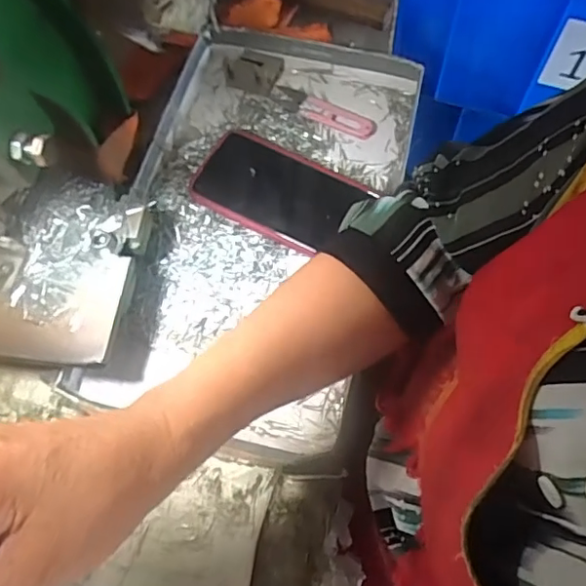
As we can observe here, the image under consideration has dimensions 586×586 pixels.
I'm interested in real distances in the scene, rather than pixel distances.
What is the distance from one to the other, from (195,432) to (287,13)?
457mm

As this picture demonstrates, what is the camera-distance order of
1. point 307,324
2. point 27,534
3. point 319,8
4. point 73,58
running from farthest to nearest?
1. point 319,8
2. point 73,58
3. point 307,324
4. point 27,534

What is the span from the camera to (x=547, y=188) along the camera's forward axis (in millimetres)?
231

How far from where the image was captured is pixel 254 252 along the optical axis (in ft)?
1.531

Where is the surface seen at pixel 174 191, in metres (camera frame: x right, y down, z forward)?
(-0.099, -0.087, 0.485)

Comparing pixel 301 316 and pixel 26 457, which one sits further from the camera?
pixel 301 316

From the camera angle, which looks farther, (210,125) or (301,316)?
(210,125)

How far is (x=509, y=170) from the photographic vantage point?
252 millimetres

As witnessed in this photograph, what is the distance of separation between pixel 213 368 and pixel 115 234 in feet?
0.611

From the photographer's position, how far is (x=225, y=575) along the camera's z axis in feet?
1.294

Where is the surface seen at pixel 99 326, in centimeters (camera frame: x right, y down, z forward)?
(-12.4, 2.1, 38.3)

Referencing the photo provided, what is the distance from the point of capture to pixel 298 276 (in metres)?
0.296

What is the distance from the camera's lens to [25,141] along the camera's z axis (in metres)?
0.292

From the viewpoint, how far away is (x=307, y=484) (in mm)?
404

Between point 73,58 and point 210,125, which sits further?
point 210,125

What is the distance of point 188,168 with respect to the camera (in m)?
0.496

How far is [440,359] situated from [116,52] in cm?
34.9

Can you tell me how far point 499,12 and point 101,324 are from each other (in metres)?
0.507

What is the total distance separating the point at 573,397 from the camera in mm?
193

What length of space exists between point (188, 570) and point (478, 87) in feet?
2.014

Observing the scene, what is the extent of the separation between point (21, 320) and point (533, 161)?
33.2 cm

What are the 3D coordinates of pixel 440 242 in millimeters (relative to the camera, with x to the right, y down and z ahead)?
(80, -28, 297)

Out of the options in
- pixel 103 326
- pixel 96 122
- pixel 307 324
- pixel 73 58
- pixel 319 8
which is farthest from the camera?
pixel 319 8
